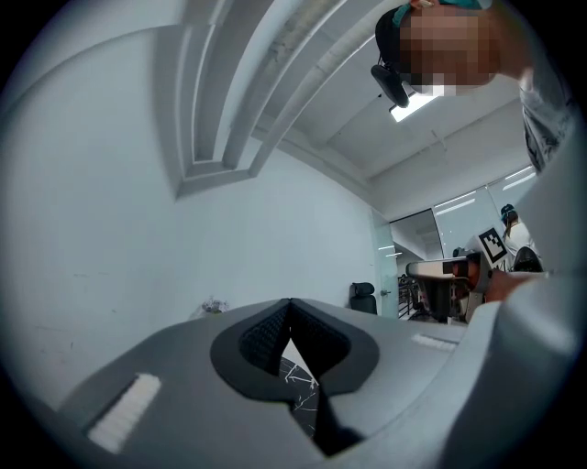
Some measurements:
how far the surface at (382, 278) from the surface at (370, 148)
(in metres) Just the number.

2.36

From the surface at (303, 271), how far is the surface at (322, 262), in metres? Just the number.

0.25

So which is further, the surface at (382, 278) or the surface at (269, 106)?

surface at (382, 278)

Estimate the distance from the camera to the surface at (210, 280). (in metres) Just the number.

0.78

